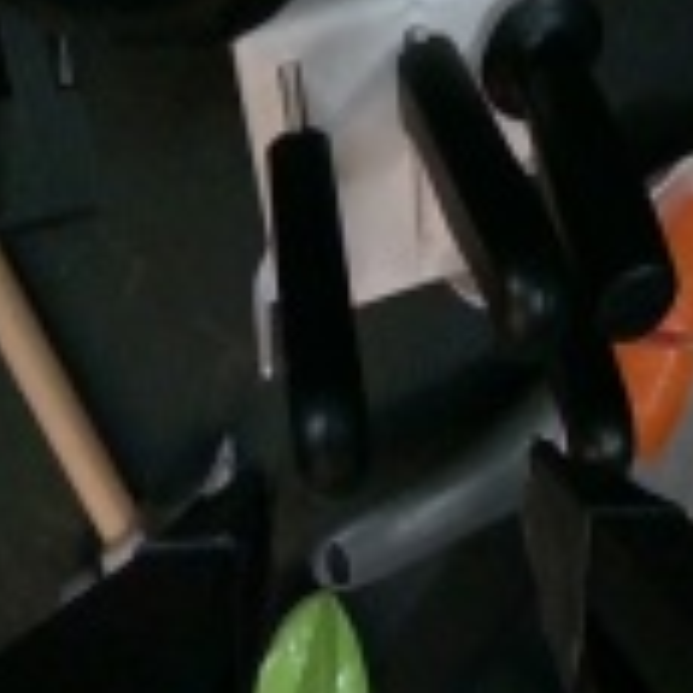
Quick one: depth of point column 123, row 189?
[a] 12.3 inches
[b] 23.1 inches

[a] 12.3 inches

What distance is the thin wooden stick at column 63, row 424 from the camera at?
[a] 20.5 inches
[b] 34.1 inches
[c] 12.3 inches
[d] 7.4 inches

[c] 12.3 inches

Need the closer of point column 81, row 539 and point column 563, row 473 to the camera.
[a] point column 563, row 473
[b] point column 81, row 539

[a] point column 563, row 473

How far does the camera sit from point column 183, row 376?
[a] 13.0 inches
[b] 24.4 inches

[a] 13.0 inches

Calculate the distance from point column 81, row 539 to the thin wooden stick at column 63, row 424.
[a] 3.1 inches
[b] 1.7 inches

[b] 1.7 inches

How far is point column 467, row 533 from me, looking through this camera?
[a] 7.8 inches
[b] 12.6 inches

[b] 12.6 inches

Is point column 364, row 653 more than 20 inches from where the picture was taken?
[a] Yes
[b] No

[b] No

